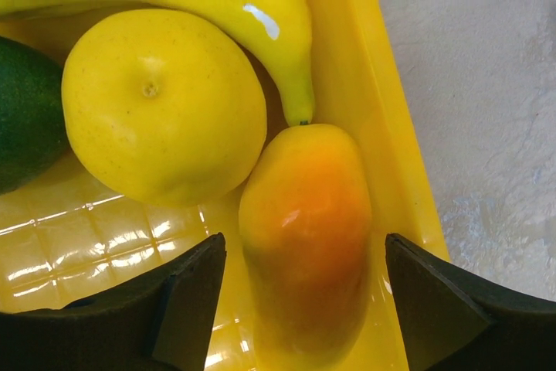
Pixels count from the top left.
Q1. Turning the image 90 degrees clockwise, in which half would the dark green fruit at x=11, y=117 land, bottom or top?
A1. top

Q2. Suppose something hits the dark green fruit at x=11, y=117 on the side opposite the round yellow fruit at x=161, y=101. Does the dark green fruit at x=11, y=117 move left or right in the image?
A2. right

Q3. Working up from the photo's lower edge, would the dark green fruit at x=11, y=117 be met later than the orange-yellow mango?
A3. yes

Q4. Would it be a mistake to describe the round yellow fruit at x=161, y=101 as being to the left of the banana in this photo?
A4. no

Q5. A graduated filter darkens the photo progressively toward its bottom edge. Which of the round yellow fruit at x=161, y=101 or the banana gets darkened more?
A5. the round yellow fruit

